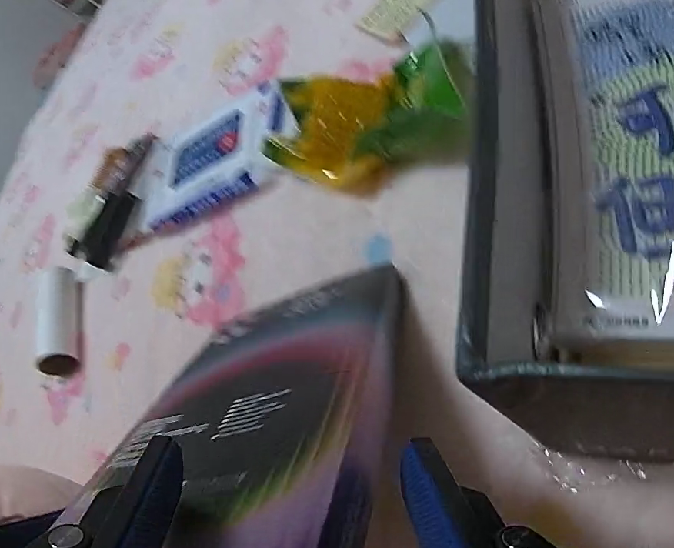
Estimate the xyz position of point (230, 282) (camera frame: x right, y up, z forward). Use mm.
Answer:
(-66, -5, 291)

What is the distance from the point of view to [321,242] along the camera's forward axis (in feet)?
0.850

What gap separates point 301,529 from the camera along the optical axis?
0.321ft

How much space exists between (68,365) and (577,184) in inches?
15.80

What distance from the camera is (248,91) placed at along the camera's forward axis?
367mm

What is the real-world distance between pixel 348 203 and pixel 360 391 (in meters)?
0.138

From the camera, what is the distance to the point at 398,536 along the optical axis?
0.176 meters

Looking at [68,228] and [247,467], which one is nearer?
[247,467]

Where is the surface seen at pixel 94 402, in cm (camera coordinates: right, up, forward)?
(-18.9, -9.8, 32.5)

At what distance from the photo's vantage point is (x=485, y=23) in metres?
0.124

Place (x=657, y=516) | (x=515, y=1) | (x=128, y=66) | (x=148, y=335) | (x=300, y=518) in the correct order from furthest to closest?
(x=128, y=66) > (x=148, y=335) > (x=515, y=1) > (x=657, y=516) > (x=300, y=518)

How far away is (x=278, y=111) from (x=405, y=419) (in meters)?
0.230

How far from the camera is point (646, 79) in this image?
148 mm

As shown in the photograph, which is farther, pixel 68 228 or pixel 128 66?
pixel 128 66

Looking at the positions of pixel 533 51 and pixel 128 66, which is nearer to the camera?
pixel 533 51

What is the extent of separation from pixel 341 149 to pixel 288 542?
19.8 cm

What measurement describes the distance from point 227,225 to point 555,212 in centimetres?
22.3

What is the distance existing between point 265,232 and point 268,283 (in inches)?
1.49

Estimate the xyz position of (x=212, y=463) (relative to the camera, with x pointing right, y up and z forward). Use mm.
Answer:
(-37, -57, 132)

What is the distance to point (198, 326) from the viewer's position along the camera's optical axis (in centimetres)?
29.1

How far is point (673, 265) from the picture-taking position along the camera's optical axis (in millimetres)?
121

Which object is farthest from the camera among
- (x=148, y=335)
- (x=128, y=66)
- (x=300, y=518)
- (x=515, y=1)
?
(x=128, y=66)

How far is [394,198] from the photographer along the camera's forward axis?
0.796 feet
